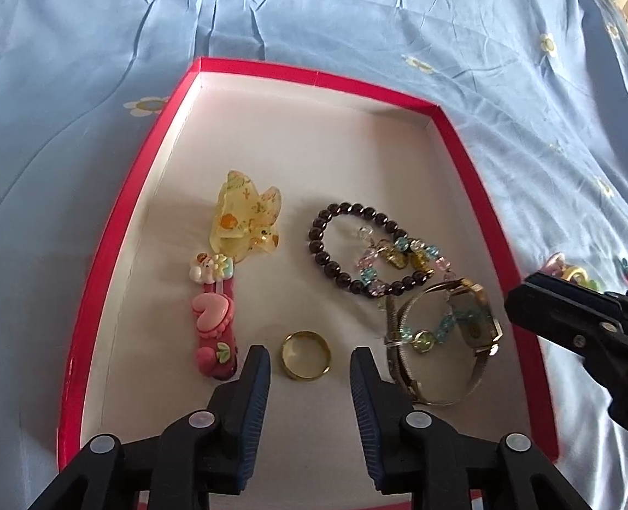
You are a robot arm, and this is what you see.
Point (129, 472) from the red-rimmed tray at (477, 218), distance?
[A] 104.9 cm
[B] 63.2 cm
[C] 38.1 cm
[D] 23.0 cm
[D]
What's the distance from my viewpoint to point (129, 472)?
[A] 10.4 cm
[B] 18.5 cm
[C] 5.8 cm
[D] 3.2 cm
[C]
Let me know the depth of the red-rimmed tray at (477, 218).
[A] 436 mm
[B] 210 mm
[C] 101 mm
[B]
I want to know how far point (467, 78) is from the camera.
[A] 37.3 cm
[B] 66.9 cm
[A]
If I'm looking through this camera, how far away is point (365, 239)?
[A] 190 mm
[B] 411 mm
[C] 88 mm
[A]
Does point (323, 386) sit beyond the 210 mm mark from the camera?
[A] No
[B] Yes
[A]
